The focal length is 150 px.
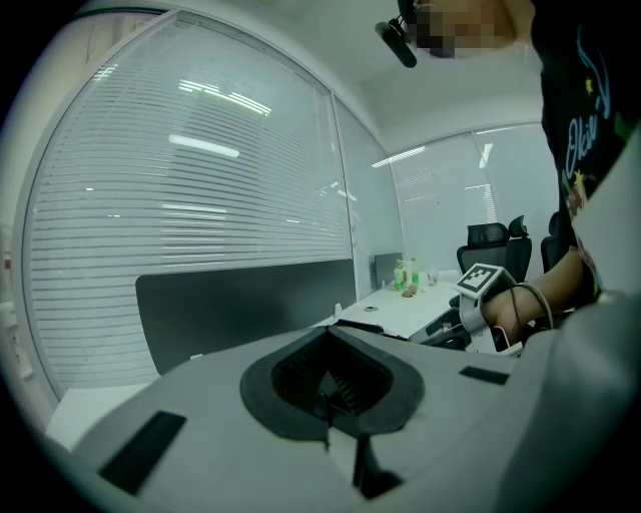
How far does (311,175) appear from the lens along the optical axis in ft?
2.167

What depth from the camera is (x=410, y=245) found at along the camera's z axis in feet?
5.734

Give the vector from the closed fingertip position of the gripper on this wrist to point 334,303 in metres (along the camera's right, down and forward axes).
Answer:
(0.043, 0.167, 0.528)

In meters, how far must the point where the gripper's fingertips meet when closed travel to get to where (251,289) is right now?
0.341

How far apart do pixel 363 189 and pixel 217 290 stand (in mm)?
1056

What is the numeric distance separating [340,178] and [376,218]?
489mm

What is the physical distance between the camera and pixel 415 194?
1665 mm

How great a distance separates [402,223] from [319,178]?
4.972ft

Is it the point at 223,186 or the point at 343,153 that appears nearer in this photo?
the point at 223,186

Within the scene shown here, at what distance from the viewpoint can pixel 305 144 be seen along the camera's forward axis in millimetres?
648

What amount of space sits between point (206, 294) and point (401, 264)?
3.388 ft

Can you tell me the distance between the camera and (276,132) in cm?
52.4

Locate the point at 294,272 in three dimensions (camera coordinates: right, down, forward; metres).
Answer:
(-0.092, 0.065, 0.497)

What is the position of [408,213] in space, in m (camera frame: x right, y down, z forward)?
(1.091, -0.495, 1.743)

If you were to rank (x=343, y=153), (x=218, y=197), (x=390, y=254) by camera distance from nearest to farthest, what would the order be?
(x=218, y=197) → (x=343, y=153) → (x=390, y=254)

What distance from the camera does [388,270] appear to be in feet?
3.795

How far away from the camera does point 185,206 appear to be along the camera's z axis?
298mm

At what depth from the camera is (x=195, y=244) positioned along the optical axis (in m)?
0.318

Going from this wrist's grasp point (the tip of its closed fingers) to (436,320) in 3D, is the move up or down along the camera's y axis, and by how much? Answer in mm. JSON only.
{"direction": "down", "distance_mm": 55}

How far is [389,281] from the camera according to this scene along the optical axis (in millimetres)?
1161

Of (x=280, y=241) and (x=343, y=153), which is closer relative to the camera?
(x=280, y=241)

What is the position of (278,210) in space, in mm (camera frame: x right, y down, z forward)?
(-156, -151, 521)

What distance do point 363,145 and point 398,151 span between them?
94.2 centimetres

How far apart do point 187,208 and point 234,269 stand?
202 millimetres

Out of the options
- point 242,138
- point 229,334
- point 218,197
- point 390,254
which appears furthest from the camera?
point 390,254

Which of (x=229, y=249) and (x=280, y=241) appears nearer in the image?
(x=229, y=249)

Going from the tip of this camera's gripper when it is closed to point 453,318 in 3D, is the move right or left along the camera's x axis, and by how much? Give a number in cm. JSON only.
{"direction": "right", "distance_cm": 19.1}
